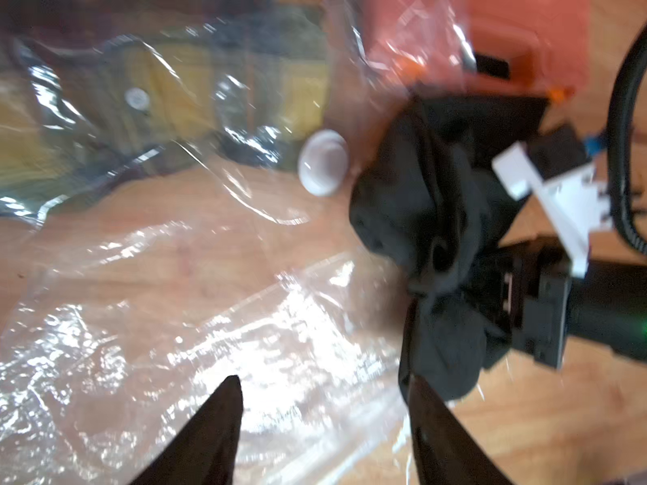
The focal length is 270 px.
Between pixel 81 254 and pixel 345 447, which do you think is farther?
pixel 345 447

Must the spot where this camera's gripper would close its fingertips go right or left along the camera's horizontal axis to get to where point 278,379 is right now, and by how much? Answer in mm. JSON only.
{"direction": "left", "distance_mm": 42}

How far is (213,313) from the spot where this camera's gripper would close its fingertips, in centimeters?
17.6

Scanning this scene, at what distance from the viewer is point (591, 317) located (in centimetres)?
17.8

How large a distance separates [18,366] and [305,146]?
277mm

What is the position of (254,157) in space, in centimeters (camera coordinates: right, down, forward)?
(-6.2, -7.3, 24.5)

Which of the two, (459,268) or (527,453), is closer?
(459,268)

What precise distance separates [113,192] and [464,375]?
32.1 centimetres

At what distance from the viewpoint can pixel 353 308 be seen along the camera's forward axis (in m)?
0.282

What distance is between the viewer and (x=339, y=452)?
28.4cm

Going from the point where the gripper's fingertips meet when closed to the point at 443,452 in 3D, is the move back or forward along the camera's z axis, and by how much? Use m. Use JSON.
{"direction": "back", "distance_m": 0.029}

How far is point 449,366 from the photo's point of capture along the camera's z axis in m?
0.234

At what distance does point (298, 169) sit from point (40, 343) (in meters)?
0.241

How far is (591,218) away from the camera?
0.171 m

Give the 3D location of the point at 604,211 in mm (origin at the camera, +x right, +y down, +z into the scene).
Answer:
(174, -18, 169)

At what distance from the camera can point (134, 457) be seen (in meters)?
0.228

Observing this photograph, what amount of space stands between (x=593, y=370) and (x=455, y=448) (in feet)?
1.693

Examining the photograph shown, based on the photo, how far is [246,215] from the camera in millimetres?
246

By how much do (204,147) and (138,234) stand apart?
0.285ft

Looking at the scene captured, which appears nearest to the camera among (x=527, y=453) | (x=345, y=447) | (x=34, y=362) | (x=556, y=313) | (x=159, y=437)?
(x=556, y=313)

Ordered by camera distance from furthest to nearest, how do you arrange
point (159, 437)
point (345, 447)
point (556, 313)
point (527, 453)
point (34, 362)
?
point (527, 453), point (345, 447), point (159, 437), point (34, 362), point (556, 313)

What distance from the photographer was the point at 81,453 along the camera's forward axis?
0.712 ft

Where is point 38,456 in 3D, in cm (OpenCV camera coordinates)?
(-21.7, 15.2, 20.8)

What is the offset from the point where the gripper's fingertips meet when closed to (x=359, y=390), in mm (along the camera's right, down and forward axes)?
(38, 97, 192)

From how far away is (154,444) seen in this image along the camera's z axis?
0.232m

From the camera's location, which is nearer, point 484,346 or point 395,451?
point 484,346

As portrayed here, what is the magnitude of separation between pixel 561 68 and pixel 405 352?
1.046 feet
